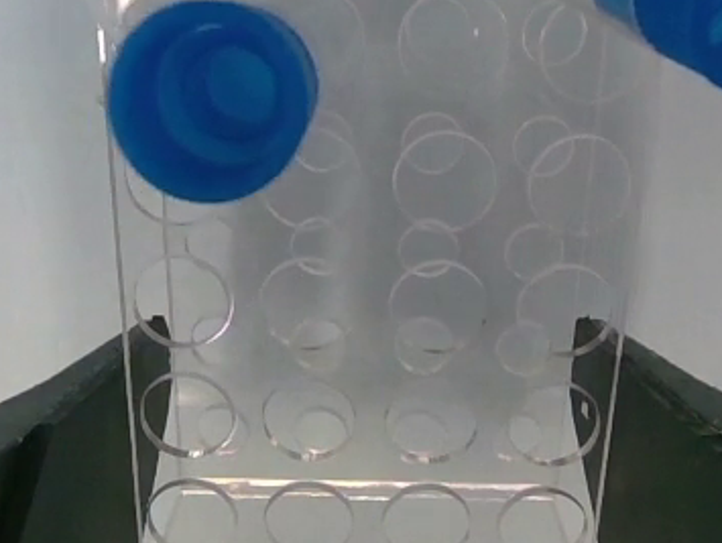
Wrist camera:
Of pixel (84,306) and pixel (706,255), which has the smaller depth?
pixel (706,255)

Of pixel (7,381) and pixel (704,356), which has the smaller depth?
pixel (704,356)

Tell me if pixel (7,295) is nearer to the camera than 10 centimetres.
No

